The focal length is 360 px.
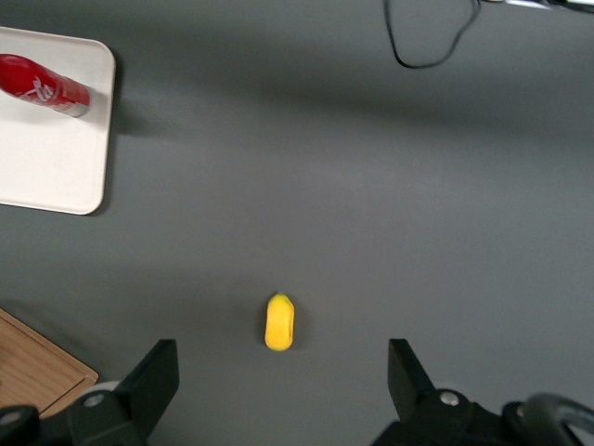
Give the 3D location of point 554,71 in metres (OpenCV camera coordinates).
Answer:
(0.397, -0.239, 0.555)

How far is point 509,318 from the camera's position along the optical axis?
0.587 m

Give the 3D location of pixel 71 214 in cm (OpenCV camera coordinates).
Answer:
(-36.8, -1.5, 56.9)

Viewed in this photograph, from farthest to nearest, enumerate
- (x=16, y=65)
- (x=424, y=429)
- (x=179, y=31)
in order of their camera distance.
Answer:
1. (x=179, y=31)
2. (x=16, y=65)
3. (x=424, y=429)

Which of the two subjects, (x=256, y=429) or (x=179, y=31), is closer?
(x=179, y=31)

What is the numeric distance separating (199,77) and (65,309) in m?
0.434

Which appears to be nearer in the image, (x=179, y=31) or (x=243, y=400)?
(x=179, y=31)

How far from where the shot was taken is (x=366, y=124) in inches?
22.03

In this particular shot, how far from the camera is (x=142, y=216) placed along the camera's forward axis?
1.869 ft

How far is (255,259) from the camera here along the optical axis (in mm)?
576

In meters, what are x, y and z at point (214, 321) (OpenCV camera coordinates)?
(-0.141, 0.160, 0.584)

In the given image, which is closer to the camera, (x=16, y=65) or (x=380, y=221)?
(x=16, y=65)

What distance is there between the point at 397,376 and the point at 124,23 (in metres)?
0.634

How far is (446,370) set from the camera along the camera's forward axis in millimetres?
593

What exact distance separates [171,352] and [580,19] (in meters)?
0.732

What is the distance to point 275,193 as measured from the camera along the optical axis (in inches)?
22.33

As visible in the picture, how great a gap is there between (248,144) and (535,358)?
0.591 metres

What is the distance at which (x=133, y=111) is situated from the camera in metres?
0.556

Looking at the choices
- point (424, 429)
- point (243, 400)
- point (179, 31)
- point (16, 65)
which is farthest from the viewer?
point (243, 400)

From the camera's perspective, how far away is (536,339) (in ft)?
1.936

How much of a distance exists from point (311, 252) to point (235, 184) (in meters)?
0.162

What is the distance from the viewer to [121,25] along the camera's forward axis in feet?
1.791

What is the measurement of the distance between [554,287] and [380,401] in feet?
1.127
